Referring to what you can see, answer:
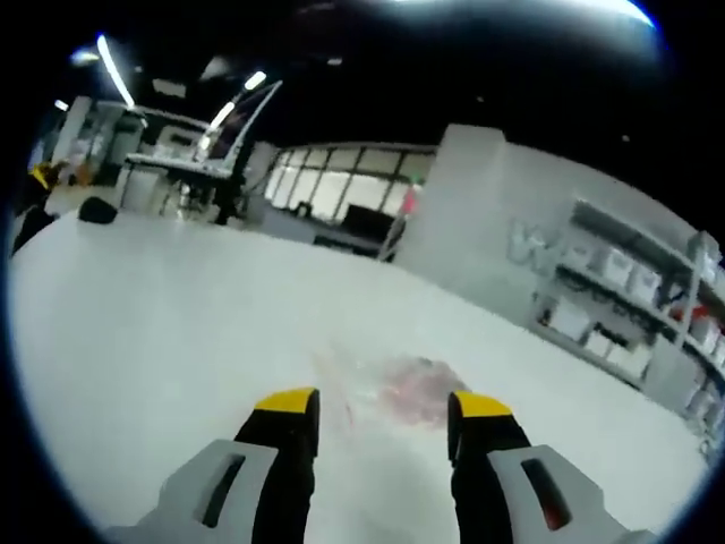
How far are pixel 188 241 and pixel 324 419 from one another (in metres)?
0.383

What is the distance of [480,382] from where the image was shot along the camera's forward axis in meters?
0.248

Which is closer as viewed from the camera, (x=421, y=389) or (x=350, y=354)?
(x=421, y=389)

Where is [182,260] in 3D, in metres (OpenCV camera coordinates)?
(-0.261, -0.030, 0.244)

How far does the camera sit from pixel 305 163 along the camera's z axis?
4967 mm

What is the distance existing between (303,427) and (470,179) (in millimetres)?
2893

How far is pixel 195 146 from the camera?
3766 millimetres

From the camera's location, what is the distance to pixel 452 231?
2.558m

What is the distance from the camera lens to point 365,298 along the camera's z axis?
0.423 metres

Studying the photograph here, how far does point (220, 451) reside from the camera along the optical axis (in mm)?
46

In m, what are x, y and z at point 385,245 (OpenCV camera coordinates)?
(0.099, -0.433, 2.797)

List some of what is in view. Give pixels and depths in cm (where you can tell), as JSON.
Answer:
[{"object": "resealable bag", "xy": [391, 384], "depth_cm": 19.2}, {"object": "white bench", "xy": [147, 317]}]

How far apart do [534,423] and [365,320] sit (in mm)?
249

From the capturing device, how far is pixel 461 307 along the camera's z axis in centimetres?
71.1

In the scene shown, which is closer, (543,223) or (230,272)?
(230,272)

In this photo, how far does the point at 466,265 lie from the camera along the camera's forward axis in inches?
97.72

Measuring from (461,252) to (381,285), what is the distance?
7.082 feet

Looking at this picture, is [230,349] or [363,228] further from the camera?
[363,228]
